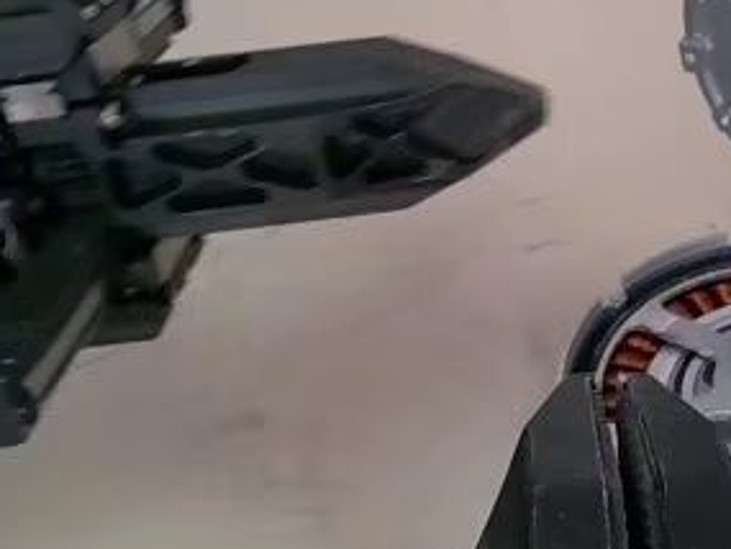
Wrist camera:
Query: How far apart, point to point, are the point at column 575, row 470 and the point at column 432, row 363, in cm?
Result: 17.4
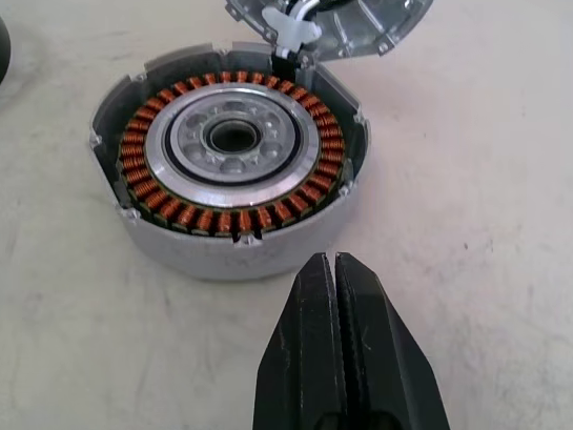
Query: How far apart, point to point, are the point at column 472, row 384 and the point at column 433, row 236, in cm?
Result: 5.0
